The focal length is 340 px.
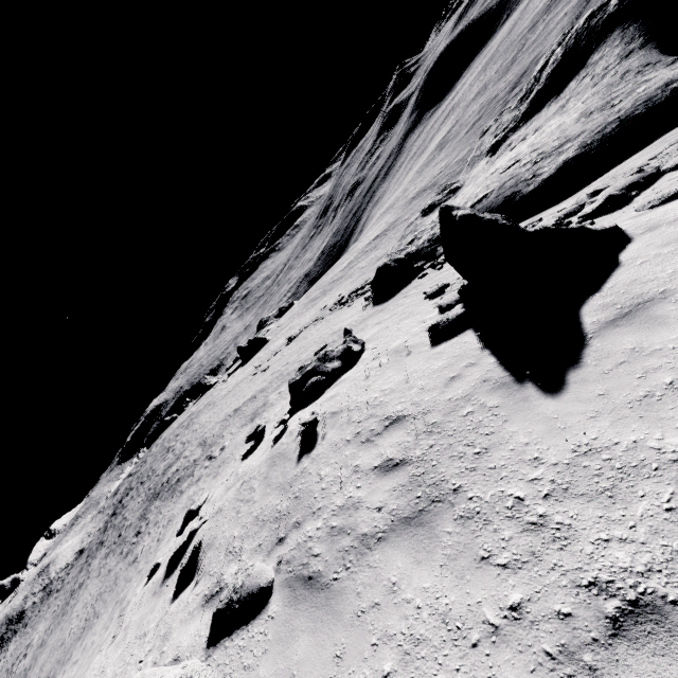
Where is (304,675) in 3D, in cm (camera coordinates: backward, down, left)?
(-364, 362, 37)

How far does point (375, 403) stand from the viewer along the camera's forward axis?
752 cm

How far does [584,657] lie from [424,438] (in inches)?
124

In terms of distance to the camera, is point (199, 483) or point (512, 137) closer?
point (199, 483)

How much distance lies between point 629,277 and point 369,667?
274 inches

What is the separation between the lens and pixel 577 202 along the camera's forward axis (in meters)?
11.8

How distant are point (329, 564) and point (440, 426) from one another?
2596 millimetres

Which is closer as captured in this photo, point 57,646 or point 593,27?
point 57,646

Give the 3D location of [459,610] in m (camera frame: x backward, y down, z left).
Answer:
(-3.26, 2.61, -1.16)

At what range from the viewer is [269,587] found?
4.88 m

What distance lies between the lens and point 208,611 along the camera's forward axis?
552 centimetres

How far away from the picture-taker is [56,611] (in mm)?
30297

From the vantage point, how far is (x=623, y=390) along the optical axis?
13.5ft

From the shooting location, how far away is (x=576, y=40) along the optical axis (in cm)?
2594

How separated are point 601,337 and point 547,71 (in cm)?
3500

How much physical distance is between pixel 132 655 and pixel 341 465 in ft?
16.6

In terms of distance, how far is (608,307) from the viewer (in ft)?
18.1

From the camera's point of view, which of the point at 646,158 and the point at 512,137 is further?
the point at 512,137

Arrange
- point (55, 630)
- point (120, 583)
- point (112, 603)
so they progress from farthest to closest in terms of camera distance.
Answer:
point (55, 630), point (120, 583), point (112, 603)

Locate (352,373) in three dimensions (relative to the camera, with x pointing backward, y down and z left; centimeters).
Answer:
(-1045, 106, -41)

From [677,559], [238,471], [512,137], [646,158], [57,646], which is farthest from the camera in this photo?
[512,137]

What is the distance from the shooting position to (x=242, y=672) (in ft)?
13.6

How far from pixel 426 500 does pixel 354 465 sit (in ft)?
5.91
